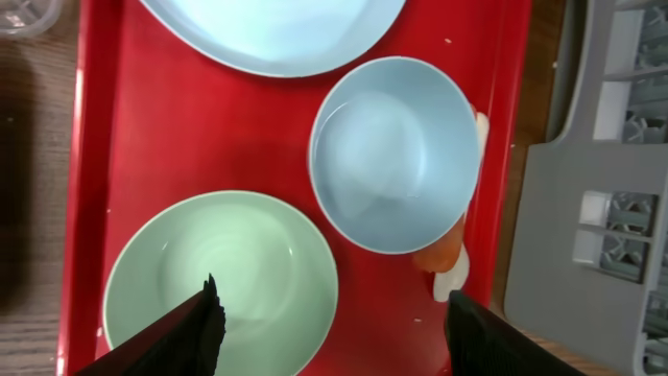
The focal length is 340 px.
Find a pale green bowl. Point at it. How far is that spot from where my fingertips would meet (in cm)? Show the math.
Where the fingertips would meet: at (330, 309), depth ≈ 9.5 cm
Pale green bowl: at (233, 234), depth ≈ 22.1 cm
Ahead = object depth - fingertip depth = 22.1 - 9.5 = 12.6 cm
Right of the fingertips ≈ -6.5 cm
Down from the fingertips ≈ -0.4 cm
Straight-line distance = sqrt(ahead^2 + right^2 + down^2) = sqrt(12.6^2 + (-6.5)^2 + (-0.4)^2) = 14.2 cm
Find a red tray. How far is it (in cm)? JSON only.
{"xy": [189, 124], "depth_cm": 20.9}
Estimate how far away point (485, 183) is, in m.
0.286
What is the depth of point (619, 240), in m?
0.241
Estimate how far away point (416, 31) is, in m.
0.255
